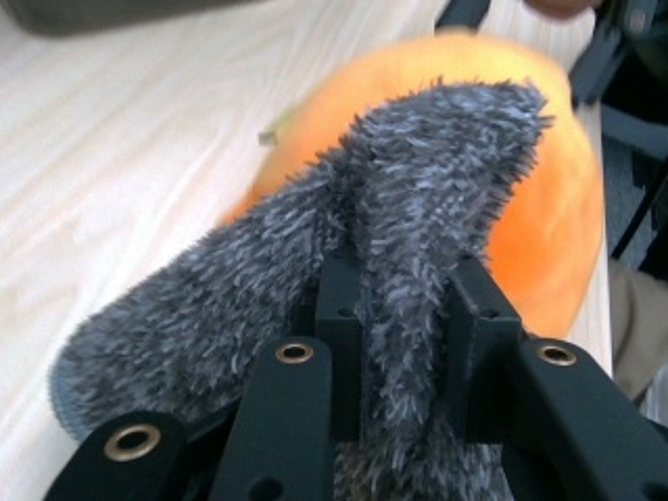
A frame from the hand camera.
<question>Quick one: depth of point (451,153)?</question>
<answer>0.090 metres.</answer>
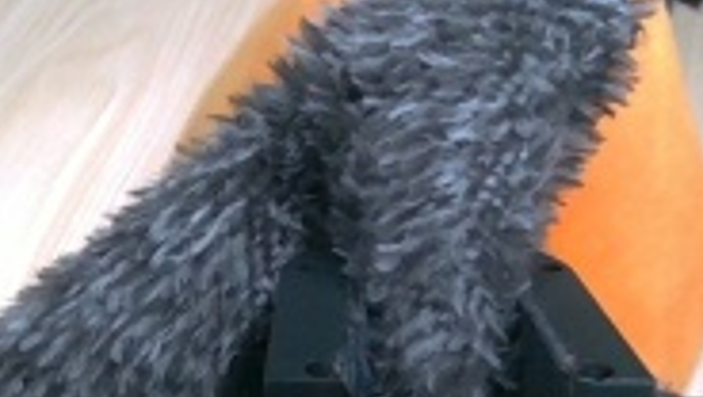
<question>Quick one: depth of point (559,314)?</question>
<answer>0.085 metres.</answer>
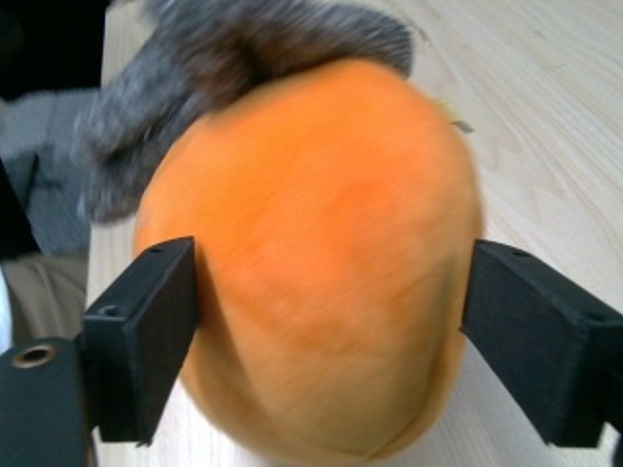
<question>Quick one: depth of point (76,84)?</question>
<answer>1.203 metres.</answer>
